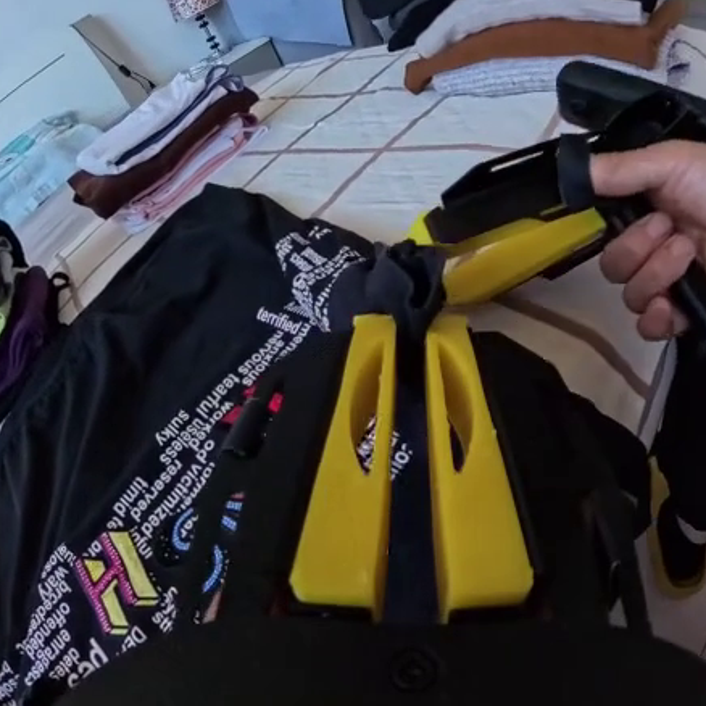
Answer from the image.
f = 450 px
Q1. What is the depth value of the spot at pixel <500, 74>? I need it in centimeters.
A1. 57.0 cm

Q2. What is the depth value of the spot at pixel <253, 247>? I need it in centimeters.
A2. 52.3 cm

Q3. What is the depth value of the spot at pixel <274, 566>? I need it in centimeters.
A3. 6.8 cm

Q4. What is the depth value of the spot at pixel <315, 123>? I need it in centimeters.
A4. 78.7 cm

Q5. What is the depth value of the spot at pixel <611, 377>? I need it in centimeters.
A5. 32.1 cm

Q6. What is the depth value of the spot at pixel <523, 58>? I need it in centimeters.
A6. 53.3 cm

